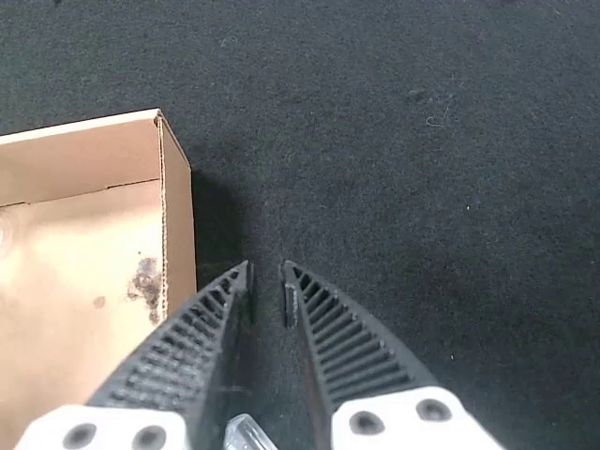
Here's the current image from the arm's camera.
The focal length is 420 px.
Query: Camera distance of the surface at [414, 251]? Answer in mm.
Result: 217 mm.
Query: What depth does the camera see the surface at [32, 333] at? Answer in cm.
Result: 22.4 cm.
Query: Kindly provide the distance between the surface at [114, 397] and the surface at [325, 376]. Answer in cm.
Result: 4.2 cm.
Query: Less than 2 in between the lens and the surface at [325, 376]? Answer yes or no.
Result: No.
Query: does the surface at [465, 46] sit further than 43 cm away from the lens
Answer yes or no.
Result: No.
